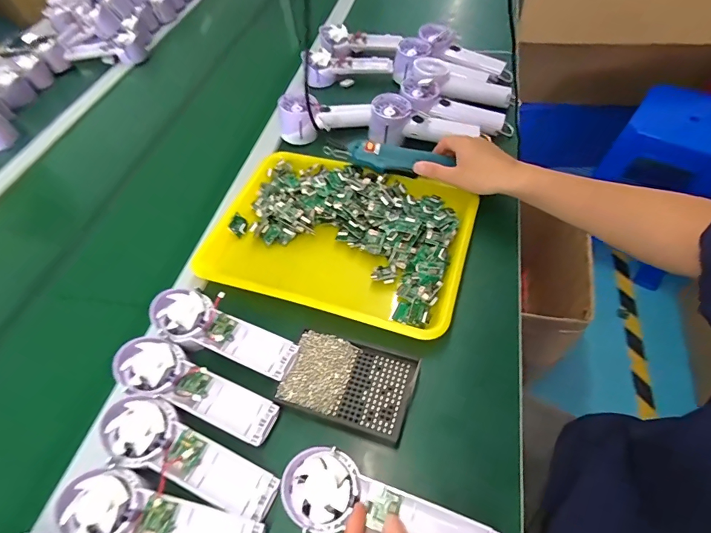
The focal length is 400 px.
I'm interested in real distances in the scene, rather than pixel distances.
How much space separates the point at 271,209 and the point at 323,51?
0.40 m

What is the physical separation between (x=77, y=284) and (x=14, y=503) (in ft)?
1.53

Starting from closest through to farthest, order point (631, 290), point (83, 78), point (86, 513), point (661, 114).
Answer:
point (86, 513), point (83, 78), point (661, 114), point (631, 290)

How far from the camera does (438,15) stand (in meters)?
1.15

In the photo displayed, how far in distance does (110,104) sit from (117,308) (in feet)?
1.65

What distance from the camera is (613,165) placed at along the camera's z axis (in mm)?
1070

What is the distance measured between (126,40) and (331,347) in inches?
33.70

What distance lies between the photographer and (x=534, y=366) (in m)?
0.85

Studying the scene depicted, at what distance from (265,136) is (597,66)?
1116 mm

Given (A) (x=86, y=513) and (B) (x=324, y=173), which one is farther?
(B) (x=324, y=173)

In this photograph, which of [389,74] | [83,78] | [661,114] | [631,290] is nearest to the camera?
[389,74]

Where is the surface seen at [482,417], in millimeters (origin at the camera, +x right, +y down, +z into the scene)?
(134, 161, 419)

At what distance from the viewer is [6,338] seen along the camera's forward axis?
86.6cm

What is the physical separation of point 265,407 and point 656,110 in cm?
122.5

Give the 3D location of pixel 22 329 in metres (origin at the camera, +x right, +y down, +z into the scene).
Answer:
(-0.751, 0.141, 0.893)

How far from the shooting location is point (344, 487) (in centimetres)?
33.0

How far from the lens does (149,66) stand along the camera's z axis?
3.155 feet

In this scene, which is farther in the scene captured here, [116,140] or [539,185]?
[116,140]

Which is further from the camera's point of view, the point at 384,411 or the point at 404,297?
the point at 404,297

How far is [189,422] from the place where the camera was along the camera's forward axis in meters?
0.40

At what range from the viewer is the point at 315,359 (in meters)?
0.43

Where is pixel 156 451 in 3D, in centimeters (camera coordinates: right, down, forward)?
(-19.1, 17.7, 37.9)

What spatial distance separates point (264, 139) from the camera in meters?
0.68
